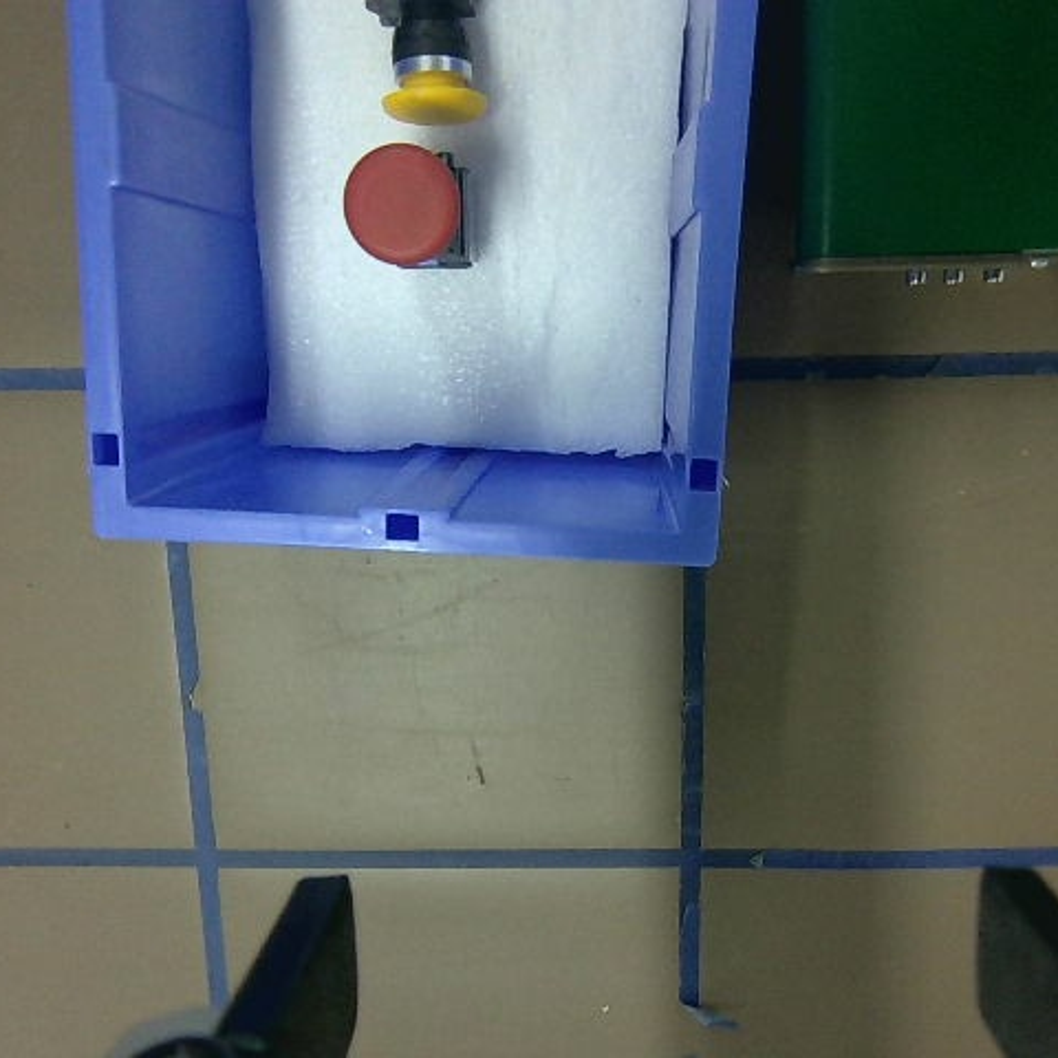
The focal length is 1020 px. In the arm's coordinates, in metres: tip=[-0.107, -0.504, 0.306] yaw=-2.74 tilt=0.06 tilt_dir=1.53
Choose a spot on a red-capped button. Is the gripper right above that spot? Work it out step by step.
Red-capped button: at (400, 197)
Going straight down, the gripper lands at: (627, 547)
Offset right in the picture ≈ -0.075 m
Offset up in the picture ≈ 0.138 m
Picture right, in the arm's axes = (cos(yaw), sin(yaw)) = (cos(-2.74), sin(-2.74)) = (-0.920, -0.391)
Picture up, in the arm's axes = (-sin(yaw), cos(yaw)) = (0.391, -0.920)
Move = offset right × picture right + offset up × picture up = -0.075 × (-0.920, -0.391) + 0.138 × (0.391, -0.920) = (0.123, -0.098) m
Goal = tip + move = (-0.107, -0.504) + (0.123, -0.098) = (0.016, -0.602) m
Length of the move = √(0.123² + (-0.098)²) = 0.157 m
Lined up (within 0.02 m)? 0.157 ≥ 0.02, so no
